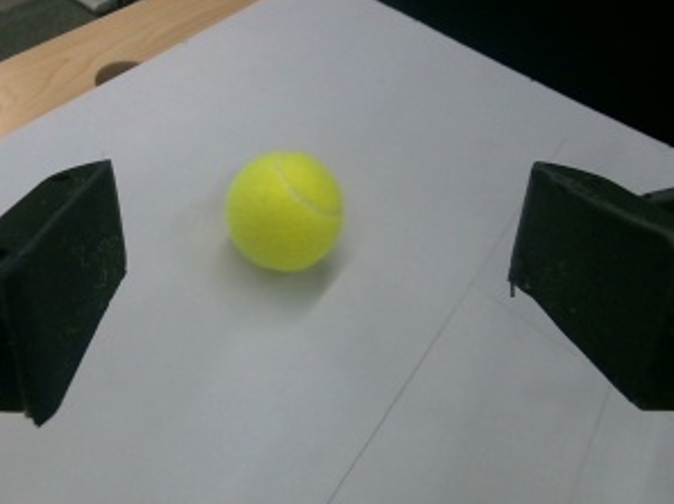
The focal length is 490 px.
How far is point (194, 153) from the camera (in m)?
0.344
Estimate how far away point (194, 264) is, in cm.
29.0
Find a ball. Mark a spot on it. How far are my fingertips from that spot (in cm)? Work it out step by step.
Where the fingertips would meet: pixel (309, 210), depth ≈ 10.8 cm
Ball: pixel (284, 212), depth ≈ 25.0 cm
Forward = object depth - fingertip depth = 25.0 - 10.8 = 14.2 cm
Right of the fingertips ≈ -0.6 cm
Down from the fingertips ≈ -0.5 cm
Straight-line distance = √(forward² + right² + down²) = √(14.2² + (-0.6)² + (-0.5)²) = 14.2 cm
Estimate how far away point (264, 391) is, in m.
0.250
